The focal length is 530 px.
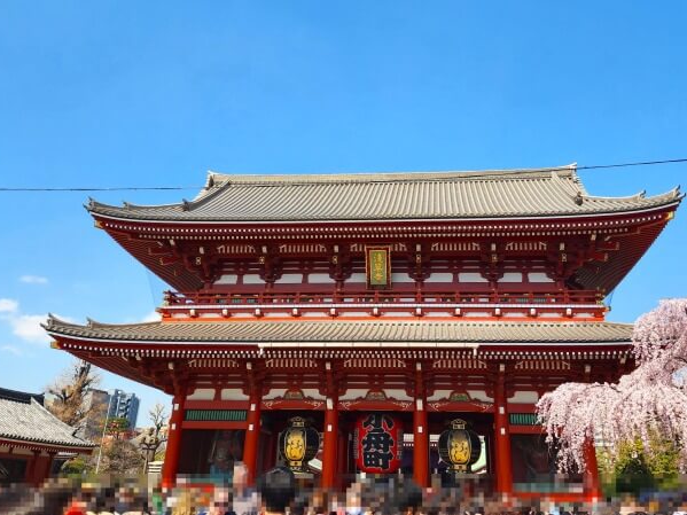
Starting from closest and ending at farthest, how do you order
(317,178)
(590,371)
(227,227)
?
1. (590,371)
2. (227,227)
3. (317,178)

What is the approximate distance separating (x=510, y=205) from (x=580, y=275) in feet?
11.6

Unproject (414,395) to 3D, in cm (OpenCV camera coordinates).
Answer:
(201, 388, 1477)

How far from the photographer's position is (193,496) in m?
13.7

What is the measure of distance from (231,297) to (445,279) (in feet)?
22.7

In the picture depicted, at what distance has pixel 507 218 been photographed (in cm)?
1491

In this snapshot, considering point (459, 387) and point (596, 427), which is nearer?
point (596, 427)

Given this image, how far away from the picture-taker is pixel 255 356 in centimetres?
1437

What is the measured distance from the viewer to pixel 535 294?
51.5 feet

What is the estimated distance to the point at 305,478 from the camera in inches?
583

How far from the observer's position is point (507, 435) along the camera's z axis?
13854 mm

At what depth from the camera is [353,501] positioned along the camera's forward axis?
25.8ft

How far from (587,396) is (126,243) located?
1502cm

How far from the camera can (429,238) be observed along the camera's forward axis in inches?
628

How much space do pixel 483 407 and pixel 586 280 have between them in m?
7.58

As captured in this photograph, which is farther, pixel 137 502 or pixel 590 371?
pixel 590 371

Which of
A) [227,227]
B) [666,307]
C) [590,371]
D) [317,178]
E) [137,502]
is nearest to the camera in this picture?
[137,502]

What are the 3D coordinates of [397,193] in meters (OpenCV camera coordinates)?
(2.39, -2.83, 23.10)

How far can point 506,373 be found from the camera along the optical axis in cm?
1414

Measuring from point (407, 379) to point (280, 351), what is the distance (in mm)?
3700

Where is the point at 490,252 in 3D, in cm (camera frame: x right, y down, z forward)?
(457, -14, 1614)

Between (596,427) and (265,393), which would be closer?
(596,427)

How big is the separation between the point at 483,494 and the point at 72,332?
1139 cm
